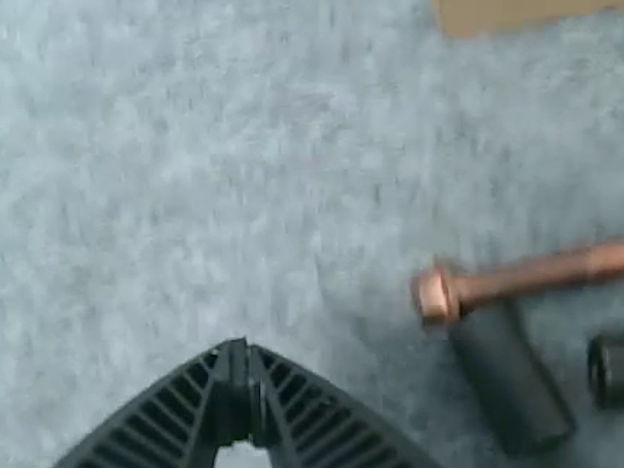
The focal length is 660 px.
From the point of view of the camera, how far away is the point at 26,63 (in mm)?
268

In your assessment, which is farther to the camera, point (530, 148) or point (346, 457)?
point (530, 148)

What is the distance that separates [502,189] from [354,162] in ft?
0.155

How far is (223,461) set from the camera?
17.9 centimetres

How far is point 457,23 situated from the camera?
0.226 metres

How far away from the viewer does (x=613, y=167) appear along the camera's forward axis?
19.8 centimetres

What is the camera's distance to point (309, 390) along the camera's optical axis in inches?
4.35

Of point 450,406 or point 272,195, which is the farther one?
point 272,195

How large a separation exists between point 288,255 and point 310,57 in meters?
0.080

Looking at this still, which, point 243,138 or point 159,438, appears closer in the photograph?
point 159,438

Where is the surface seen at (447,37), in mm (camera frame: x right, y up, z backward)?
(47, 68, -232)

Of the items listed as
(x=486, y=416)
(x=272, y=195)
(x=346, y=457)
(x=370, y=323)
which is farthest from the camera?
(x=272, y=195)

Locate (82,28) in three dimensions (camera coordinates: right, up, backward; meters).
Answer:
(-0.095, 0.085, -0.271)

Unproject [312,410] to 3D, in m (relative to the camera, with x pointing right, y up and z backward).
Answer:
(0.000, -0.029, -0.105)

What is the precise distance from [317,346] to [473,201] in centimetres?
6.5

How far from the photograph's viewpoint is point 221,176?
0.223 meters

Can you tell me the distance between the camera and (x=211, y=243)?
0.694 ft

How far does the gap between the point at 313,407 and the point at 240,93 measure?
15.7cm

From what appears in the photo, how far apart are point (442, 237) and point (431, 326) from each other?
0.032 m

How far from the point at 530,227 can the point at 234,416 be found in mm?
115

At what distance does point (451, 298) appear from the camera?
0.171 meters

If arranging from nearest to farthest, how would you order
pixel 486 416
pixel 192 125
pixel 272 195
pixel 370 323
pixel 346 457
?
pixel 346 457 < pixel 486 416 < pixel 370 323 < pixel 272 195 < pixel 192 125

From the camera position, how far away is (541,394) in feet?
0.517
